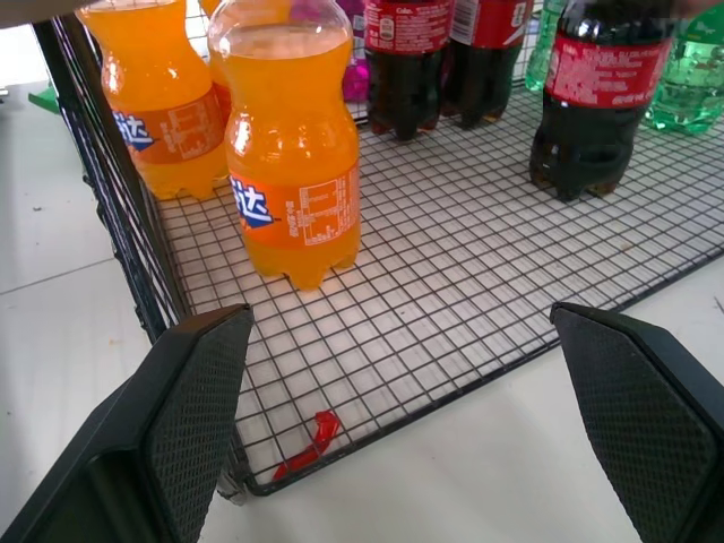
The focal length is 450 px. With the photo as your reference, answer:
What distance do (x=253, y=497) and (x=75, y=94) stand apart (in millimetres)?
143

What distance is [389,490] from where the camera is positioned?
165 millimetres

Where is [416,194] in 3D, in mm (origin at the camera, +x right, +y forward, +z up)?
(39, 310, 55)

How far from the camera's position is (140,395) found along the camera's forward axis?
0.066m

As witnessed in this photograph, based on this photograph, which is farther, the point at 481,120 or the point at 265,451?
the point at 481,120

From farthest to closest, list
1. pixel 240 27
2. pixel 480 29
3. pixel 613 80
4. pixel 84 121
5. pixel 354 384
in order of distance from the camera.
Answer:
pixel 480 29, pixel 613 80, pixel 354 384, pixel 240 27, pixel 84 121

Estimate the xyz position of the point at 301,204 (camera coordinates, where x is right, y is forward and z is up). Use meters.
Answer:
(-0.026, 0.201, 0.031)

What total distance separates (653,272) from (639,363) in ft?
0.698

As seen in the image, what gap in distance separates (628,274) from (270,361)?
0.654 feet

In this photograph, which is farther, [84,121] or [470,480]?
[470,480]

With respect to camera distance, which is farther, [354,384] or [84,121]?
[354,384]

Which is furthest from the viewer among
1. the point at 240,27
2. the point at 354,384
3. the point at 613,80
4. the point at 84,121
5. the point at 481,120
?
the point at 481,120

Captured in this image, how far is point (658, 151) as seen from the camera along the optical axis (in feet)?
1.139

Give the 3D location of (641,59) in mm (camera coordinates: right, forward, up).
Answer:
(150, 233, 114)

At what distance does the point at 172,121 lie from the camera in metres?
0.265

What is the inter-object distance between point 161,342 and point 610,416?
82 mm

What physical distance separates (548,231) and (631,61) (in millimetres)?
101

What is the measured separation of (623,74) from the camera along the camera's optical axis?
0.238 m

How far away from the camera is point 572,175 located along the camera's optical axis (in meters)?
0.280

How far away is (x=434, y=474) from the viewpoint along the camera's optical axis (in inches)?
6.65

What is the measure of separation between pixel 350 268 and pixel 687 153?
29.4 cm

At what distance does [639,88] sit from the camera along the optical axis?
0.243 metres

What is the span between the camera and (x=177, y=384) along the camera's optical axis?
2.67 inches
